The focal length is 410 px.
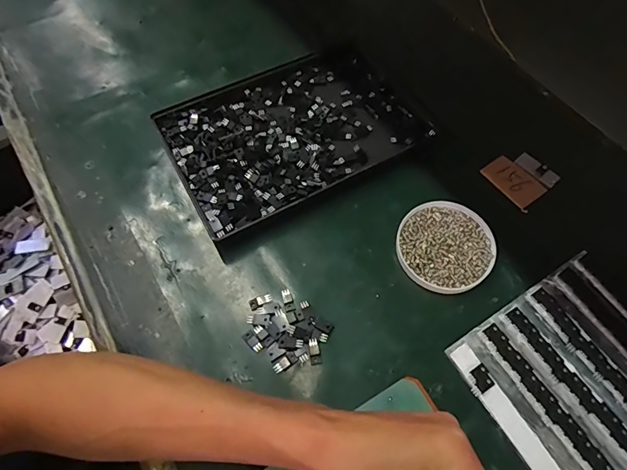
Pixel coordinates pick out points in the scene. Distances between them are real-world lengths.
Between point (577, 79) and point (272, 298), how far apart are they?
2.042 metres

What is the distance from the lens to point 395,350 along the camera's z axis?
374 millimetres

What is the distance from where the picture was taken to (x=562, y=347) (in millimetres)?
361

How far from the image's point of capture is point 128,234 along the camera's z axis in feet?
1.442

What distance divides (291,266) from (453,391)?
0.192 m

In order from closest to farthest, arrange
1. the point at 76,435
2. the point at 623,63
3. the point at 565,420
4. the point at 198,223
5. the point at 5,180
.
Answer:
1. the point at 76,435
2. the point at 565,420
3. the point at 198,223
4. the point at 5,180
5. the point at 623,63

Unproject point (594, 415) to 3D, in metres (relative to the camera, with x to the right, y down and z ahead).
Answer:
(0.238, 0.153, 0.332)

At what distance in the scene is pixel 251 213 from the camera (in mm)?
427

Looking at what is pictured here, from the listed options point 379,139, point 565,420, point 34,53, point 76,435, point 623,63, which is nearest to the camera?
point 76,435

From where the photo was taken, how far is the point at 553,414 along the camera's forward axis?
1.095ft

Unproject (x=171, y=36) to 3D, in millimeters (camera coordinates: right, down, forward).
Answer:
(-194, -272, 568)

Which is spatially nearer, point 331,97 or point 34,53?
point 331,97

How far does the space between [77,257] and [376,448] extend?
1.152 ft

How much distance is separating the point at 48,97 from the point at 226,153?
10.56 inches

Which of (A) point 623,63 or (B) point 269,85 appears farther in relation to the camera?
(A) point 623,63

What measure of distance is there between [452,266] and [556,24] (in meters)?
1.947

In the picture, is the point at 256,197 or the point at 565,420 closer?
the point at 565,420

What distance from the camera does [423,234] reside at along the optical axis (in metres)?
0.421

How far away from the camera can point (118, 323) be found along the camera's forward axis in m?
0.392

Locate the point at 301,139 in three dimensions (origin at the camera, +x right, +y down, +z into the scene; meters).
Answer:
(-0.014, -0.114, 0.484)

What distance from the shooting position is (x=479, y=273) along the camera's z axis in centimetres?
39.5

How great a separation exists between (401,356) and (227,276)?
18.9 centimetres

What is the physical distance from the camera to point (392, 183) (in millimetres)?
465
